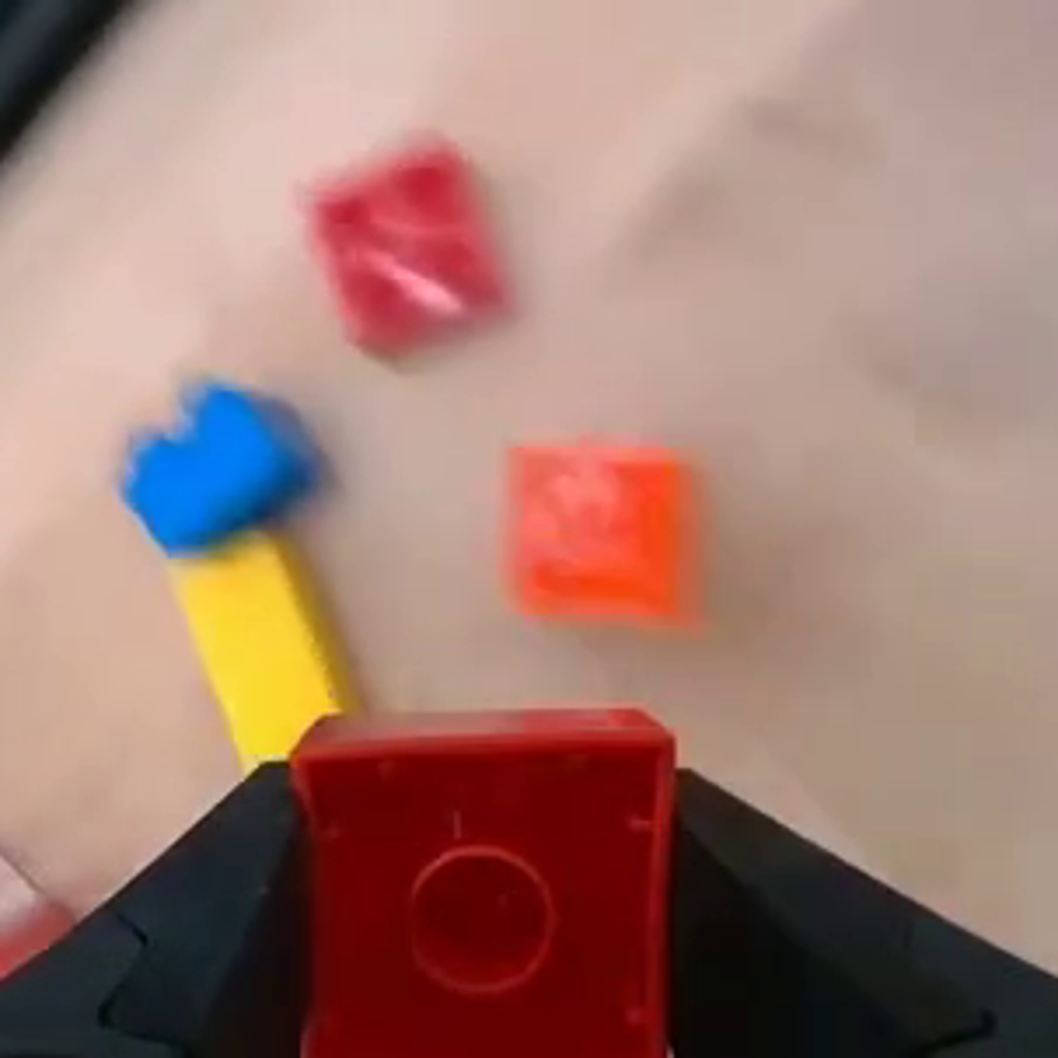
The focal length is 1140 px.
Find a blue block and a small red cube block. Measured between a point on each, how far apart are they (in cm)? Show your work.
Blue block: pixel (221, 473), depth ~ 22.4 cm
Small red cube block: pixel (399, 225), depth ~ 22.7 cm
Gap in the image plane ~ 6.2 cm
Depth gap = 22.7 - 22.4 = 0.3 cm
Distance = sqrt(gap in the image plane**2 + depth gap**2) = sqrt(6.2**2 + 0.3**2) = 6.2 cm
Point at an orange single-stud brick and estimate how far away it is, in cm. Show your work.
Pixel: (602, 494)
Edge pixels: (508, 532), (686, 532)
Size in the image = 686 - 508 = 178 px
Physical size ~ 3.3 cm
Depth = focal length * physical size / size in the image = 1140 * 3.3 / 178 = 21.1 cm
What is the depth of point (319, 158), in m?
0.242
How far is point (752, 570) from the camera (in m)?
0.228
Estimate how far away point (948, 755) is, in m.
0.222
